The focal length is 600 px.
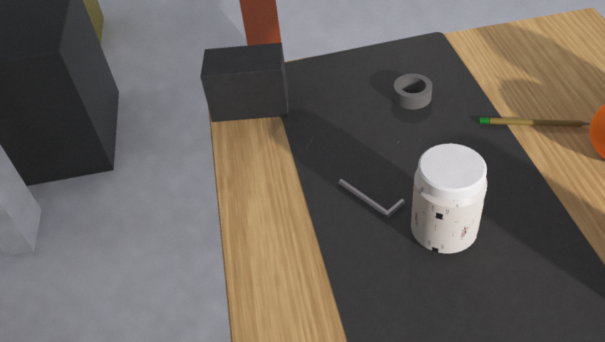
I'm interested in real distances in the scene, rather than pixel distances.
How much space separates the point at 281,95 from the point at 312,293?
264 mm

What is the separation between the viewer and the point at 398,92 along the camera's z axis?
0.738 meters

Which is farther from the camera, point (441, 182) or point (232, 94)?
point (232, 94)

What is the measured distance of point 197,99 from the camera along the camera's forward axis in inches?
90.56

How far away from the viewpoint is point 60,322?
1667 mm

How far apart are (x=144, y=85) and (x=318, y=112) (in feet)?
5.839

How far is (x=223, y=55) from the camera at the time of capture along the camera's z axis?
0.732m

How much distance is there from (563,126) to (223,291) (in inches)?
46.81

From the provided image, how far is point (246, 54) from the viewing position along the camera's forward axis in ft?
2.391

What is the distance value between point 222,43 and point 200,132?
553mm

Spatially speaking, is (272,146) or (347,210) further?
(272,146)

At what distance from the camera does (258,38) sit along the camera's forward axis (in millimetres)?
2081

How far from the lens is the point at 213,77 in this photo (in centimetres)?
70.7

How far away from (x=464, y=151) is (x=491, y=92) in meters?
0.233

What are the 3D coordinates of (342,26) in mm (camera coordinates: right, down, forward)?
(169, -622, 2561)

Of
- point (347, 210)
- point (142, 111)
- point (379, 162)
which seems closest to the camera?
point (347, 210)

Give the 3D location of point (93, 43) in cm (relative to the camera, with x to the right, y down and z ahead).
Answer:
(-73.7, -45.1, 210.6)

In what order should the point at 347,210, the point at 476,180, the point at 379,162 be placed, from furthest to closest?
the point at 379,162, the point at 347,210, the point at 476,180

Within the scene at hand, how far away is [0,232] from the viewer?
5.785 feet

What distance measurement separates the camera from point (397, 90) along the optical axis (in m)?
0.741

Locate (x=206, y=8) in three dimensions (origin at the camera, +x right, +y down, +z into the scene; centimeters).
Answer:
(-44.3, -75.2, 275.9)

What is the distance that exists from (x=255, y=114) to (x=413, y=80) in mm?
204
